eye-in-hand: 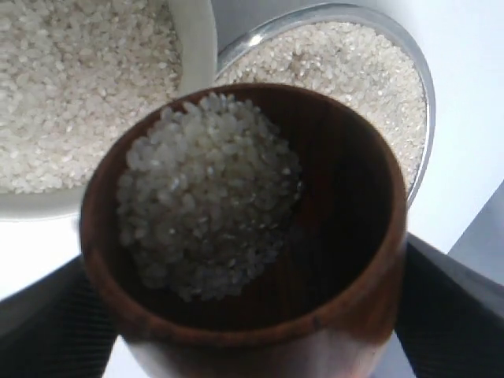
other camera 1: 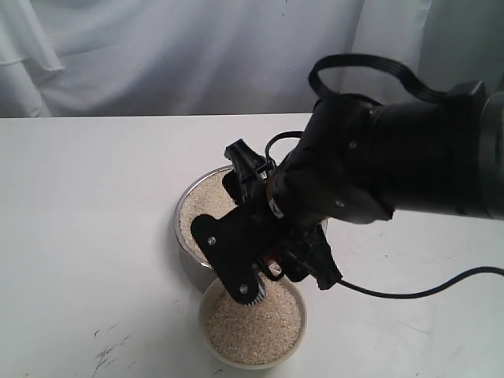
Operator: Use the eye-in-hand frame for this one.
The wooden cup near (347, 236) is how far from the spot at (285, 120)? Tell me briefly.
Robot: 41 mm or so.
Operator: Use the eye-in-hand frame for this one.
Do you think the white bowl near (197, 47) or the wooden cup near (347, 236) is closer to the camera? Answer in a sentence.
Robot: The wooden cup is in front.
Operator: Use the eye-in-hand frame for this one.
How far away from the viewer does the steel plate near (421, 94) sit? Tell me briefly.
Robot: About 269 mm.
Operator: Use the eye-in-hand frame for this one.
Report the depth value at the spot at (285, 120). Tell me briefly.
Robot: Roughly 117 mm.
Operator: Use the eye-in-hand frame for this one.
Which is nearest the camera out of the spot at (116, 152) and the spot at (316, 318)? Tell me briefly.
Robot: Should be the spot at (316, 318).
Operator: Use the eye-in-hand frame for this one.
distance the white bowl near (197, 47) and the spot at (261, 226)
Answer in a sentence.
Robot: It comes to 88 mm.
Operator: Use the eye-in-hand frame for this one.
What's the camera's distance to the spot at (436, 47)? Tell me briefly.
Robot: 299 mm, roughly.
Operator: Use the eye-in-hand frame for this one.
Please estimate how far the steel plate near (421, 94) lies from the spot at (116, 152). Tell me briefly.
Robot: approx 232 mm
